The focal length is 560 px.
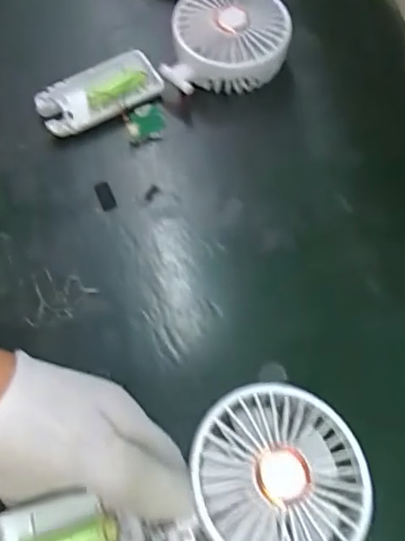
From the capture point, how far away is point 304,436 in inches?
12.26

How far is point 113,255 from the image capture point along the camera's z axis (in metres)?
0.39

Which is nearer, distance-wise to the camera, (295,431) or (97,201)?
(295,431)

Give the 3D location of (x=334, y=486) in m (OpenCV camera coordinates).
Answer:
(0.064, 0.103, 0.300)

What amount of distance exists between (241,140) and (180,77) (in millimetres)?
67

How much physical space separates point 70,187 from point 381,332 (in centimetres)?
23.3

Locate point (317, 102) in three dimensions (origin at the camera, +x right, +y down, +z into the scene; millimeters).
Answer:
(88, -132, 430)

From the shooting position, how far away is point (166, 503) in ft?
0.95

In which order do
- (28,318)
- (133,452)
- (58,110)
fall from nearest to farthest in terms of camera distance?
(133,452), (28,318), (58,110)

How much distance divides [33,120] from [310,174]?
0.21 meters

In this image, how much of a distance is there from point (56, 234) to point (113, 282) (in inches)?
2.21

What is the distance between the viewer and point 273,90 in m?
0.44

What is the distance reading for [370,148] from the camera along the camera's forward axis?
1.349 ft

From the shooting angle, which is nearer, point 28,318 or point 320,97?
point 28,318

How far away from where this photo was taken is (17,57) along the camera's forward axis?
1.399 ft

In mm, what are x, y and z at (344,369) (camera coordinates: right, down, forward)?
(86, 58, 369)

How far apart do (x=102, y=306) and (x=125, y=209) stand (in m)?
0.07

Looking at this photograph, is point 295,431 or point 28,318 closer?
point 295,431

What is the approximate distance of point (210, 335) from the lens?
14.84 inches

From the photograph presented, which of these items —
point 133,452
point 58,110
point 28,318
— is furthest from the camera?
point 58,110

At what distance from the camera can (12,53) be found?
1.410ft

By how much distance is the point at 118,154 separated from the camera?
41.3cm

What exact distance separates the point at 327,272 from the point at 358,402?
8.4 centimetres
